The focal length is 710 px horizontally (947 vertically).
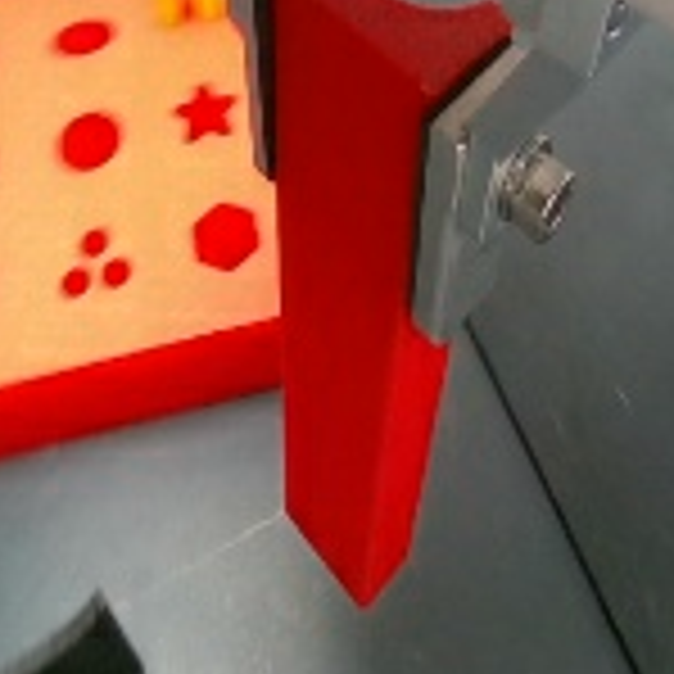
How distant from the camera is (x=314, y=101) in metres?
0.142

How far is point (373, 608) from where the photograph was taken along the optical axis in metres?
0.336

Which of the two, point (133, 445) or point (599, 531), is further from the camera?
point (133, 445)

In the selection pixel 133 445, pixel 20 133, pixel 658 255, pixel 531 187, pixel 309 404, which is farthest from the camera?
pixel 20 133

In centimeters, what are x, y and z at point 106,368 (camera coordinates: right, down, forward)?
(-11.1, 1.1, 33.8)

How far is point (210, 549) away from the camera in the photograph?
0.347m

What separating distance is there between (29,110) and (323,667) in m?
0.283

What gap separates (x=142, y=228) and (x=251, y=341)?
75mm

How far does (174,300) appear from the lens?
13.69 inches

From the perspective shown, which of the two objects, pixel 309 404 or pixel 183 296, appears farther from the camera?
pixel 183 296

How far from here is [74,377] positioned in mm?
336

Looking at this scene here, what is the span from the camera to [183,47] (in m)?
0.427

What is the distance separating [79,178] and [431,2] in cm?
22.5

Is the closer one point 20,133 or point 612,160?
point 612,160

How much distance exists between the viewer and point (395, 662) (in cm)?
32.5

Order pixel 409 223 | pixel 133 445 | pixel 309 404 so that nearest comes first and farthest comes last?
pixel 409 223 → pixel 309 404 → pixel 133 445

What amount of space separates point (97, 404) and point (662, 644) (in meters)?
0.281

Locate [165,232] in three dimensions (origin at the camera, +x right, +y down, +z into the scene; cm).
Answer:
(-8.9, -4.0, 36.6)

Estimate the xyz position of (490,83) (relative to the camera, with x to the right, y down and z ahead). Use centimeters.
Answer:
(2.5, -3.1, 11.6)

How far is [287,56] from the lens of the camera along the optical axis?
142 millimetres

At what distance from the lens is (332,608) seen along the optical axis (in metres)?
0.336

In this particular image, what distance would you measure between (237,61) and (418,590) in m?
0.251

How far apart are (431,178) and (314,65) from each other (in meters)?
0.032
